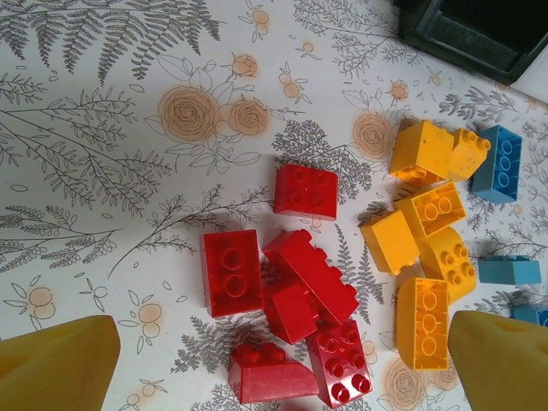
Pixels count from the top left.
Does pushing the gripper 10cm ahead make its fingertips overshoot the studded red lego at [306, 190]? No.
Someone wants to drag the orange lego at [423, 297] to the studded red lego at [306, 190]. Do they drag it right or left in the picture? Left.
